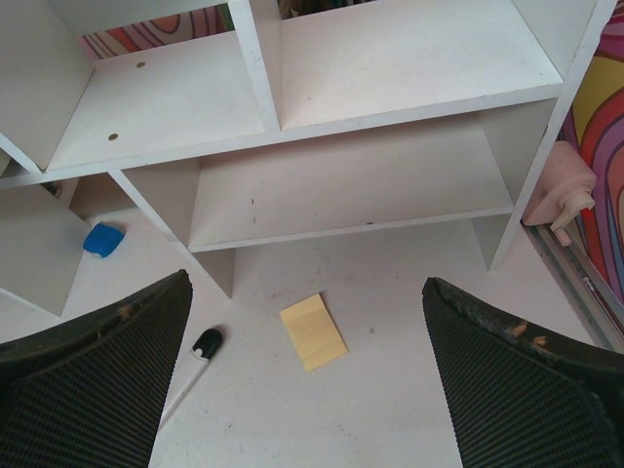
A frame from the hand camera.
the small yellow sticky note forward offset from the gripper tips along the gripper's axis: 0.11m
